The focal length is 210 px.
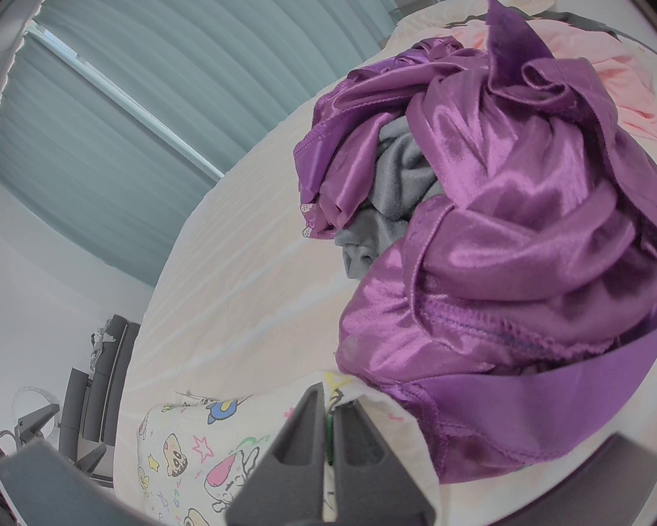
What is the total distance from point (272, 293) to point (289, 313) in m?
0.04

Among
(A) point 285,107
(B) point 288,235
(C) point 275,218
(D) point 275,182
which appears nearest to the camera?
(B) point 288,235

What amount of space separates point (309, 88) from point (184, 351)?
4.983 feet

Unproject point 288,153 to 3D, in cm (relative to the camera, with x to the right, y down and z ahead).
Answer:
(-9.2, -25.8, 45.3)

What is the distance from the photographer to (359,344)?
88mm

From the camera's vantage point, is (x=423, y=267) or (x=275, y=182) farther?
(x=275, y=182)

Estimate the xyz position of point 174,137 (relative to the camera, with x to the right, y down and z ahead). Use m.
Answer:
(-1.018, -0.857, 1.066)

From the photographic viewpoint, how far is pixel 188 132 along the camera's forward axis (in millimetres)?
1099

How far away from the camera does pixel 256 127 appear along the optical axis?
47.81 inches

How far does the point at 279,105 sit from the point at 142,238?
168.9cm

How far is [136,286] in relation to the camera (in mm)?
1690

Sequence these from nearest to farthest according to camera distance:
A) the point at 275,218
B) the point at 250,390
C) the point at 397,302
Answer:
the point at 397,302, the point at 250,390, the point at 275,218

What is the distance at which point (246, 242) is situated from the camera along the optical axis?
309 mm

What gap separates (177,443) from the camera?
0.362ft

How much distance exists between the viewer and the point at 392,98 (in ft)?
0.30

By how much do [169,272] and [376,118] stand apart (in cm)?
86.9

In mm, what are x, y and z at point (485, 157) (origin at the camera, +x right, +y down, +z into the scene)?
(51, -35, 54)

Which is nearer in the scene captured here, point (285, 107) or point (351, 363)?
point (351, 363)

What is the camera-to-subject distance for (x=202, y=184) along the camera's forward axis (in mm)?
1395

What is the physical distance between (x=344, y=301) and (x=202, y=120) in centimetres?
158.3

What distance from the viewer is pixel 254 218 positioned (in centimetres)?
34.3

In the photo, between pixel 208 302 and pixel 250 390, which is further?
pixel 208 302

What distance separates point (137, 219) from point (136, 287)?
78.3 cm
